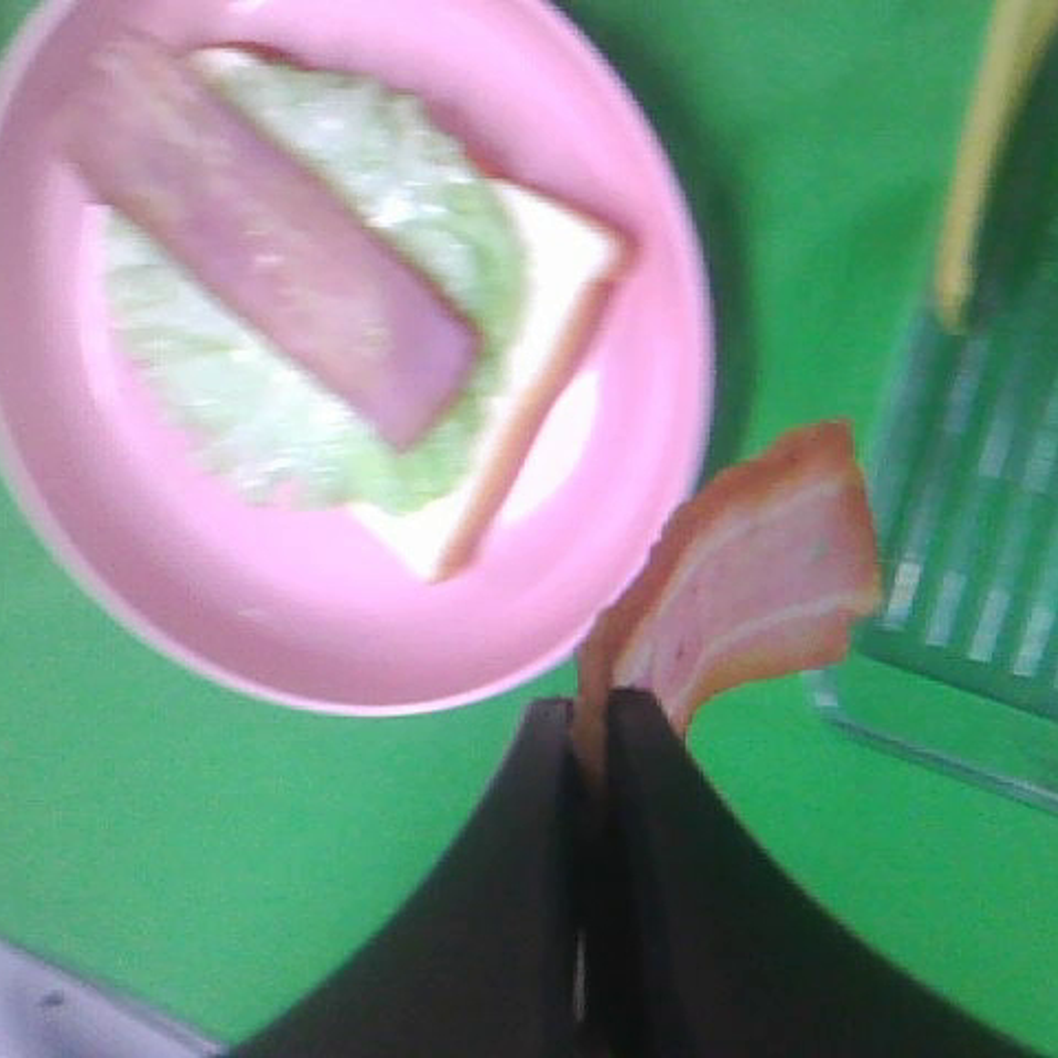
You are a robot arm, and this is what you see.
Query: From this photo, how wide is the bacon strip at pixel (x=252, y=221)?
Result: approx. 41 millimeters
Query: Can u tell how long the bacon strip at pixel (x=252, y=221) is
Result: approx. 128 millimeters
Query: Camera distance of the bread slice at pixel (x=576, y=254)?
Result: approx. 271 millimeters
